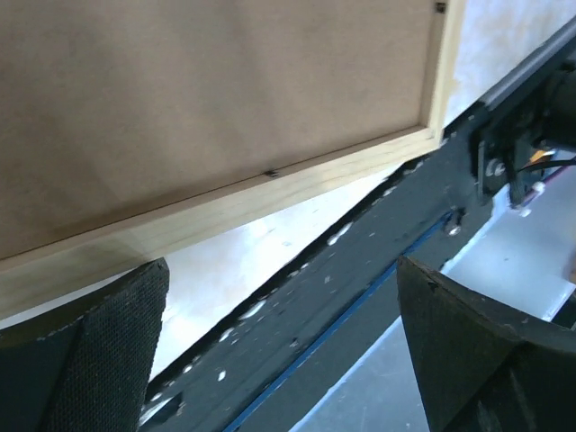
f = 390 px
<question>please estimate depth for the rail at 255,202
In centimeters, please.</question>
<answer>I'd estimate 16.6 cm.</answer>
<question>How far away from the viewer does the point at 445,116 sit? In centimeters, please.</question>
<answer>24.4 cm from the camera.</answer>
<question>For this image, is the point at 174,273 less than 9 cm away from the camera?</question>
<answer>No.</answer>
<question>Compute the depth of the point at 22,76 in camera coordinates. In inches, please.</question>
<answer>About 3.9 in from the camera.</answer>
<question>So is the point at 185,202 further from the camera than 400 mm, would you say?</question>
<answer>No.</answer>
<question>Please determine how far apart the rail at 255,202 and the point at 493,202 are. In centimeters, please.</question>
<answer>25.1 cm</answer>
